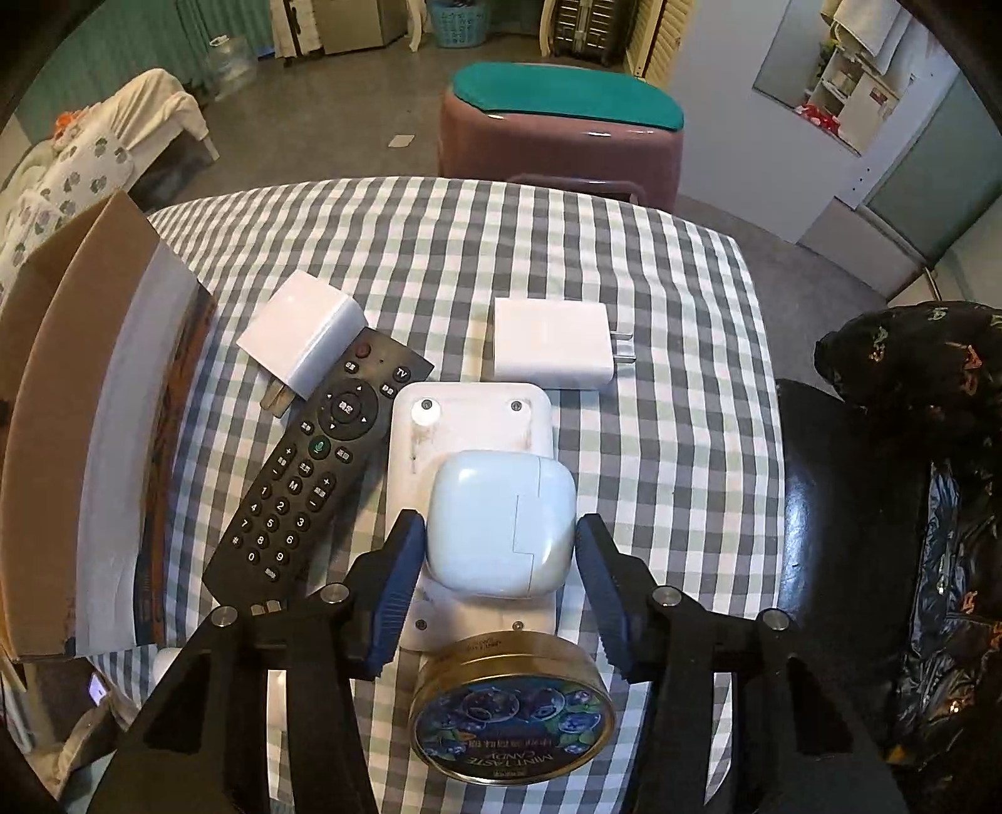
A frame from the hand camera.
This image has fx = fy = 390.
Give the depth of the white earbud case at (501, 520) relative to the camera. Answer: 118 mm
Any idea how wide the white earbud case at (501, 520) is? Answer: 47 mm
